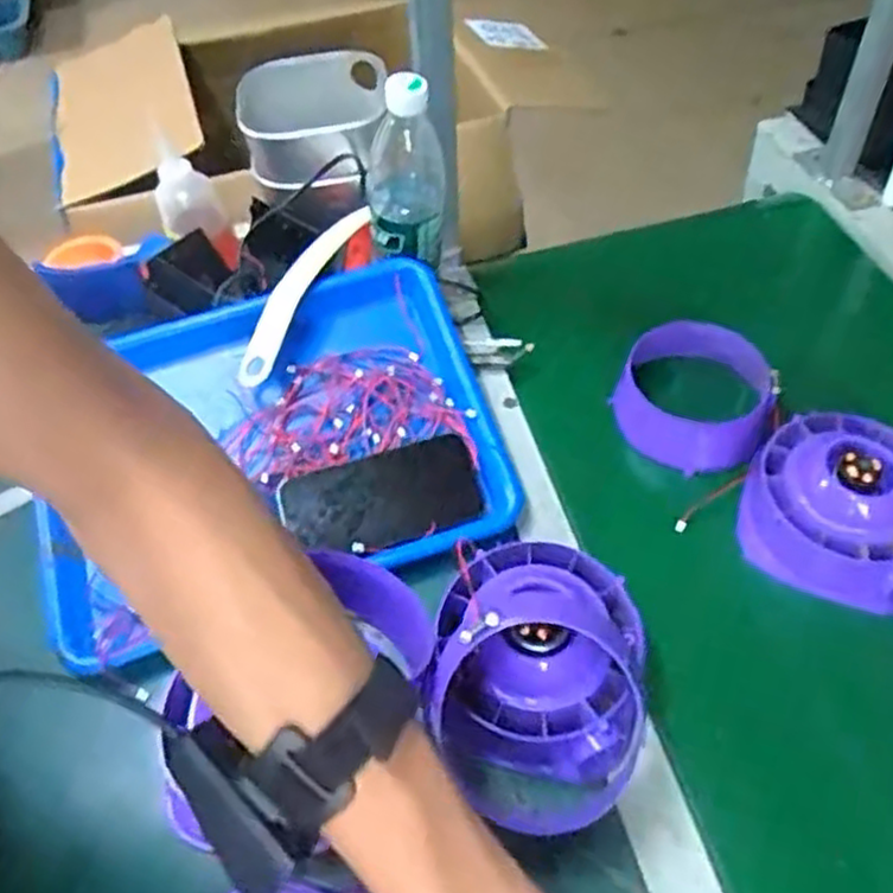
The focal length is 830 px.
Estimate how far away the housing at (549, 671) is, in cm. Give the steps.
Opposite edges: (536, 542), (536, 837)
True size ≈ 18.4 cm
Size in the image = 837 - 542 = 295 px
Depth = focal length * true size / size in the image = 830 * 18.4 / 295 = 51.8 cm
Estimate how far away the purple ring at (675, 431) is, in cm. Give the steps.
Opposite edges: (609, 400), (777, 399)
True size ≈ 14.1 cm
Size in the image = sqrt((777 - 609)^2 + (400 - 399)^2) = 168 px
Depth = focal length * true size / size in the image = 830 * 14.1 / 168 = 69.7 cm
